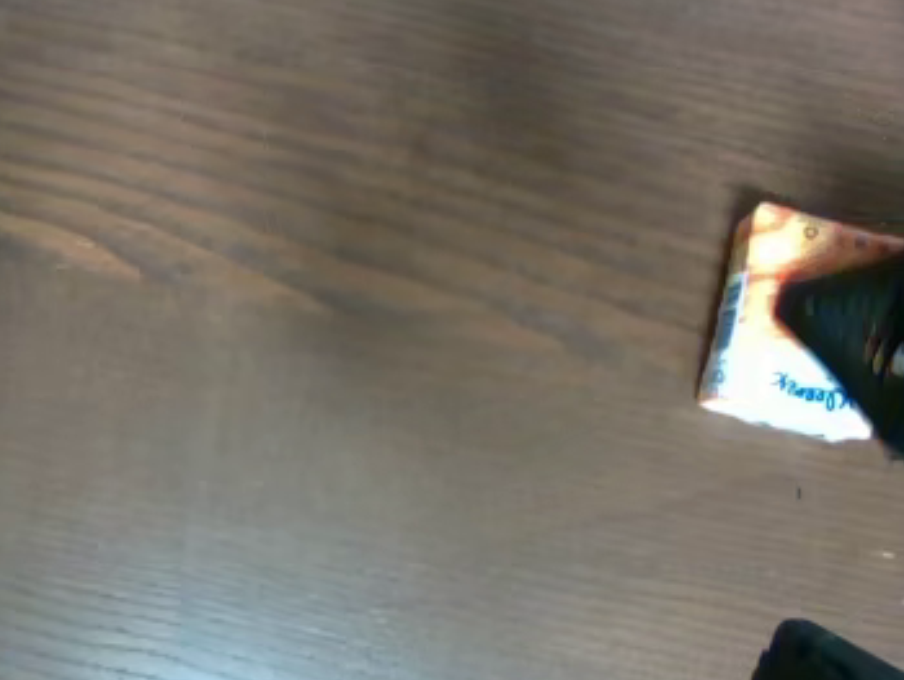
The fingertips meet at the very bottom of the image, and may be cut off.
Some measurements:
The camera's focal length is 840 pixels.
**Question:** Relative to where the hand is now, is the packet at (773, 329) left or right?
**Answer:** Right

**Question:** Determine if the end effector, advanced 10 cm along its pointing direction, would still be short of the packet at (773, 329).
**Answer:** Yes

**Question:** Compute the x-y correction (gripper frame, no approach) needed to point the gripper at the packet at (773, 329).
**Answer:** 14.8 cm right; 4.4 cm down

